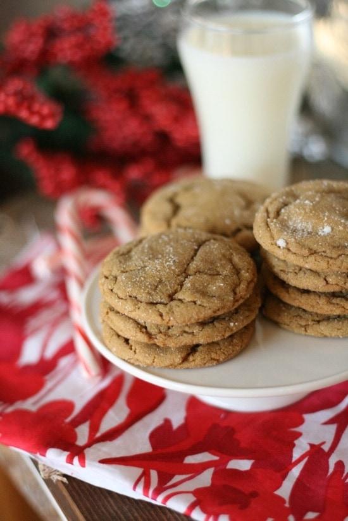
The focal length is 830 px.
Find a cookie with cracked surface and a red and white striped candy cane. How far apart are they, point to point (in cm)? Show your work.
Cookie with cracked surface: pixel (183, 331), depth ≈ 42.9 cm
Red and white striped candy cane: pixel (81, 257), depth ≈ 56.0 cm
Offset across the image ≈ 7.8 cm
Depth offset = 56.0 - 42.9 = 13.1 cm
Straight-line distance = √(offset across the image² + depth offset²) = √(7.8² + 13.1²) = 15.2 cm
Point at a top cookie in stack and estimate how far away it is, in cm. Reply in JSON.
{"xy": [178, 299], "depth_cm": 42.9}
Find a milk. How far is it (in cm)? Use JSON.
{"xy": [246, 91], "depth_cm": 58.3}
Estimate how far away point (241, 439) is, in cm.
46.0
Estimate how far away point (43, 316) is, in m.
0.584
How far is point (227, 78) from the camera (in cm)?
58.0
